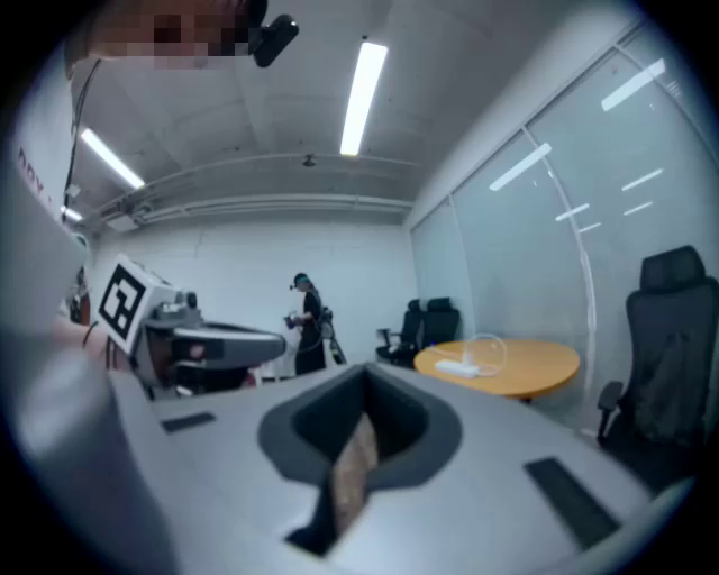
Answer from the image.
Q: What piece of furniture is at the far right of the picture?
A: It is a black office chair.
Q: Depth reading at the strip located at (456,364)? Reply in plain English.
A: In camera coordinates, the strip located at (456,364) has a depth of 76 cm.
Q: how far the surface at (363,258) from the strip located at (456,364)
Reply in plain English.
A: The vector from the surface at (363,258) to the strip located at (456,364) has a length of 229 cm.
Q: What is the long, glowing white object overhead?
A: It is a ceiling light.
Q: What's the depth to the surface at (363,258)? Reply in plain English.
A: Measured from the camera, the surface at (363,258) is 284 cm away.
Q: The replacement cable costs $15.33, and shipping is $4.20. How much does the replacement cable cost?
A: $15.33
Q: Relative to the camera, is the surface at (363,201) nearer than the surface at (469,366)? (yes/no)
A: No.
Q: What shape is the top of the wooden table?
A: Round
